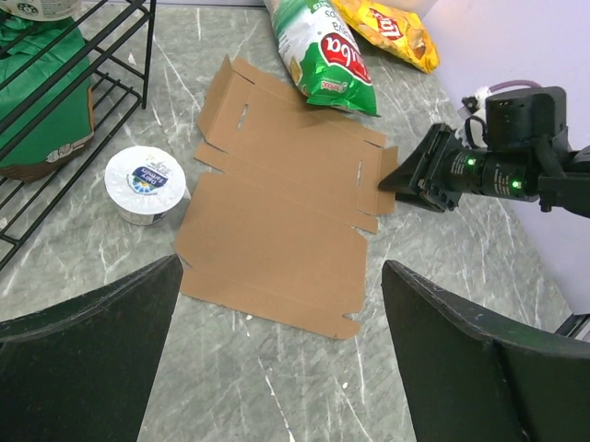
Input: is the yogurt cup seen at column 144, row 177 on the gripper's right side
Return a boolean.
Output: False
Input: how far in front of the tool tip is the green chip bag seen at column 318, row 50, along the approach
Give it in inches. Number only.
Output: 15.9
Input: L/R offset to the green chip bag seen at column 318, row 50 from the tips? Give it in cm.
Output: right by 3.3
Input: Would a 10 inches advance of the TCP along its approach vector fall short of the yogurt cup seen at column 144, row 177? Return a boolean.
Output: False
